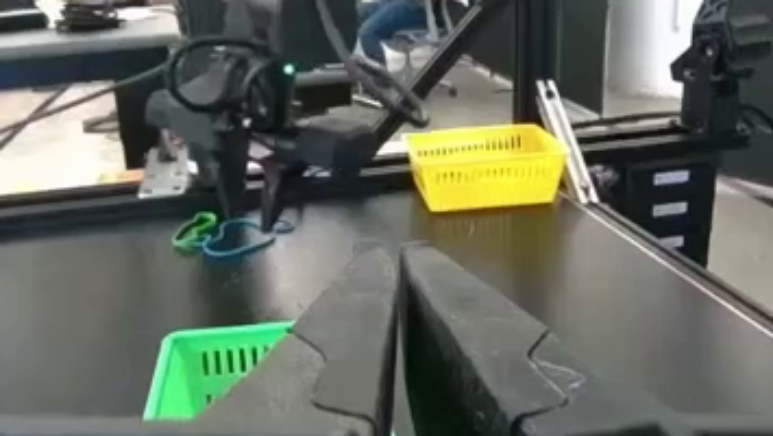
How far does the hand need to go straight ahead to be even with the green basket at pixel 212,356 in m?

About 0.243 metres, forward only.

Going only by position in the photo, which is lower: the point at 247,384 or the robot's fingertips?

The point at 247,384 is lower in the photo.

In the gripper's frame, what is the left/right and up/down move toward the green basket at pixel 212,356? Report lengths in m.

Shift 0.080 metres to the left and 0.194 metres down.

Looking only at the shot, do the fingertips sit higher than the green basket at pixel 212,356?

Yes.

